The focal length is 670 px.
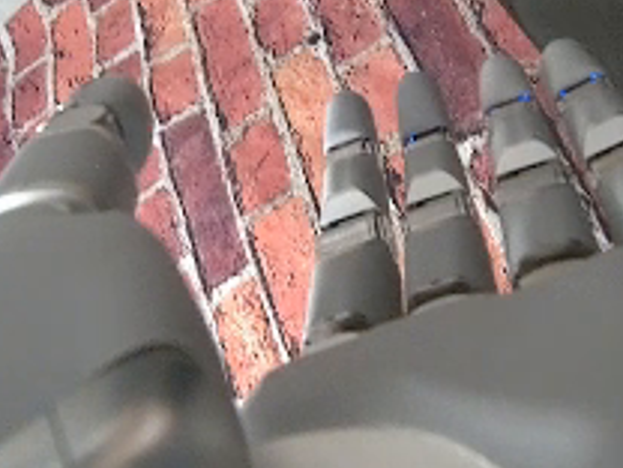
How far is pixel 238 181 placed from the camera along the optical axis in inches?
26.19

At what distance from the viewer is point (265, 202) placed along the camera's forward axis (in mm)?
643

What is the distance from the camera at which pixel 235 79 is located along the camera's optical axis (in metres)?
0.712

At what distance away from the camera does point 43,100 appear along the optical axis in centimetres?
85.7

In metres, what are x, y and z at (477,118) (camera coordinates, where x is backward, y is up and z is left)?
(-0.565, 0.094, -0.146)

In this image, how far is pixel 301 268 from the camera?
604mm

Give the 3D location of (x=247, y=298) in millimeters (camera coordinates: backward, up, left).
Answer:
(-625, -50, 57)

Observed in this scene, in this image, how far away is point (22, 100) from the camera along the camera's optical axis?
877 millimetres

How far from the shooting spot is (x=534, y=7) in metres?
0.295

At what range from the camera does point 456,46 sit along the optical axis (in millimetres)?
599

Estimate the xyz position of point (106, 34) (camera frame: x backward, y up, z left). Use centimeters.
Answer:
(-84.6, 23.7, 26.1)

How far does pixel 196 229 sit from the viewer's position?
67.5 cm
